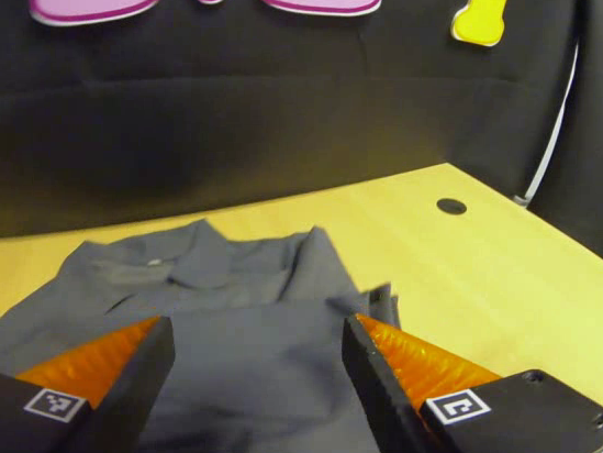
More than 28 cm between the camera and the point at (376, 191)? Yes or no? yes
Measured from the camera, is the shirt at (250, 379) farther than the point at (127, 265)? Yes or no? no
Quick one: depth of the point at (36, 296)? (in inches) 12.9 in
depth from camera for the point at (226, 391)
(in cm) 26.9 cm
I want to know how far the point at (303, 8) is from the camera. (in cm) 28.2 cm
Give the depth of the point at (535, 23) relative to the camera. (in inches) 17.2 in
